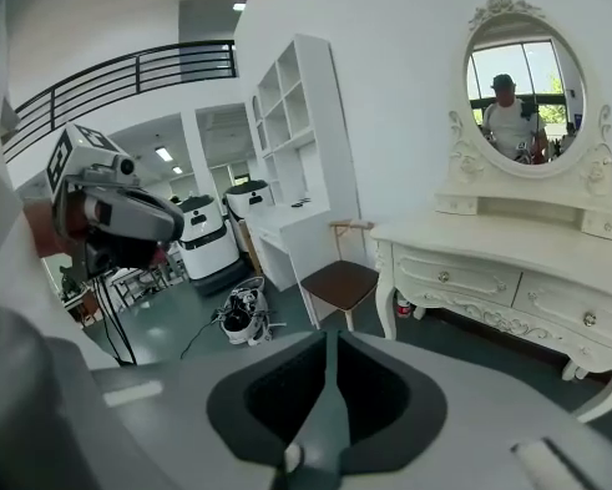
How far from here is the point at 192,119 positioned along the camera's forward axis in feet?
7.76

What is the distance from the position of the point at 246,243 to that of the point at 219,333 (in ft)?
3.36

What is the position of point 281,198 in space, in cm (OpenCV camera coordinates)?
(-25.9, -46.9, 190.8)

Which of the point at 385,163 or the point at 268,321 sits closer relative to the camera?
the point at 385,163

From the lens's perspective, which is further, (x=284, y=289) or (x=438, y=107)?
(x=284, y=289)

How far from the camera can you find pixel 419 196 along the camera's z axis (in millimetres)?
886

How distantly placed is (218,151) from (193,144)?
7.250 feet

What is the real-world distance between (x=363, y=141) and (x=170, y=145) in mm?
4462

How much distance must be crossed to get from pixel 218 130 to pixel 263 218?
362.1 centimetres

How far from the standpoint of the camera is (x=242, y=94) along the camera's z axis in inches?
100.16

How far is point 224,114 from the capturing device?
2997 millimetres

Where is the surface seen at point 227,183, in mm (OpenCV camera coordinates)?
(-2346, -1784, 5356)

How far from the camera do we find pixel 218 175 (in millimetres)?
5198

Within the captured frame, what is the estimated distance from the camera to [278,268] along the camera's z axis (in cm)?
182.8

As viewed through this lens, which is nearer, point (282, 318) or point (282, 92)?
point (282, 92)

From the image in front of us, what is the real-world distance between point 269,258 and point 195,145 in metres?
2.23

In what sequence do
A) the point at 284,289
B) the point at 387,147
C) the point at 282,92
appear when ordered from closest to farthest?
1. the point at 387,147
2. the point at 282,92
3. the point at 284,289

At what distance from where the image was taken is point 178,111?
2236mm

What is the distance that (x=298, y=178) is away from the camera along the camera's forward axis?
5.997ft

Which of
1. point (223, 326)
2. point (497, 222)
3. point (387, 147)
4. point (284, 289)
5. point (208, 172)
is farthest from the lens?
point (208, 172)

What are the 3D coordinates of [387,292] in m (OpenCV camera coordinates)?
(0.333, 0.200, 0.724)

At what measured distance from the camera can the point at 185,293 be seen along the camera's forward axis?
2.42m

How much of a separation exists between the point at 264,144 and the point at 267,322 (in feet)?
5.34
